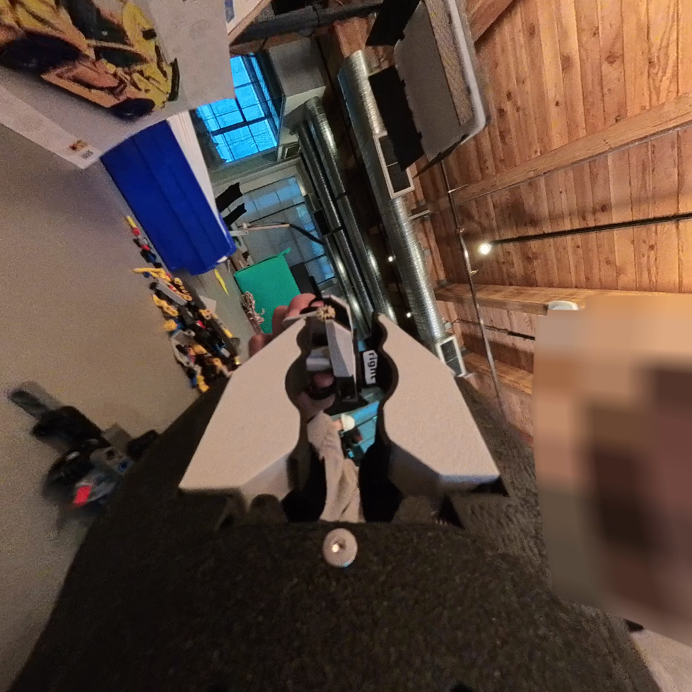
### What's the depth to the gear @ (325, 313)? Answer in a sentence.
The gear @ (325, 313) appears at a camera distance of 19.7 cm.

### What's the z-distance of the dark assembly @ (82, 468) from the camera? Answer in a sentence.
From where the picture was taken, the dark assembly @ (82, 468) is about 13.2 cm away.

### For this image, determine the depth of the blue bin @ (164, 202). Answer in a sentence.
The z-distance from the camera to the blue bin @ (164, 202) is 42.1 cm.

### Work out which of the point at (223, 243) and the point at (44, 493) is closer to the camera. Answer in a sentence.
Between the point at (223, 243) and the point at (44, 493), the lens is nearest to the point at (44, 493).

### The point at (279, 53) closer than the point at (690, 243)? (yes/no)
no

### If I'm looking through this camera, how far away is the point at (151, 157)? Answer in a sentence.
Looking through the camera, the point at (151, 157) is about 40.1 cm away.

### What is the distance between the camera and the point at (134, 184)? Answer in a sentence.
The distance from the camera to the point at (134, 184) comes out to 40.7 cm.

